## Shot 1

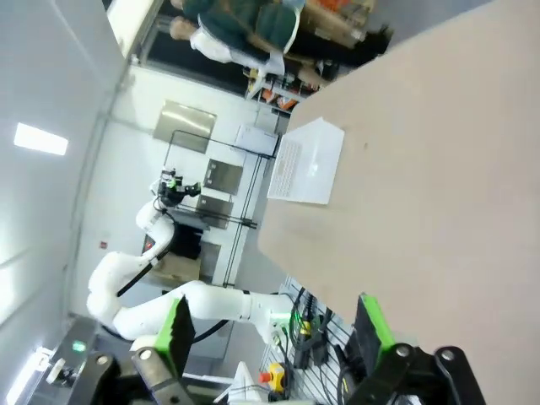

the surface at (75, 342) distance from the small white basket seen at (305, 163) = 13 feet.
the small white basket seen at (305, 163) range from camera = 3 feet.
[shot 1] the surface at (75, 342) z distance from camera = 11 feet.
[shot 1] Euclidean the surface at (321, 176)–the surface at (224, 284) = 12 feet.
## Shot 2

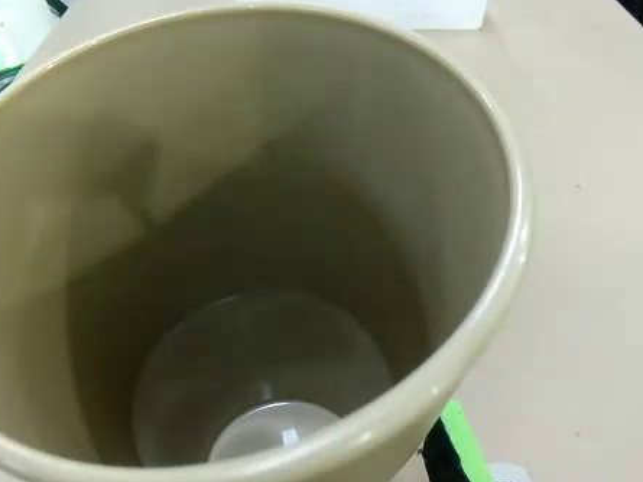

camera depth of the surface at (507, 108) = 1 foot.
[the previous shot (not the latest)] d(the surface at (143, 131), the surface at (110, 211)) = 4 feet.
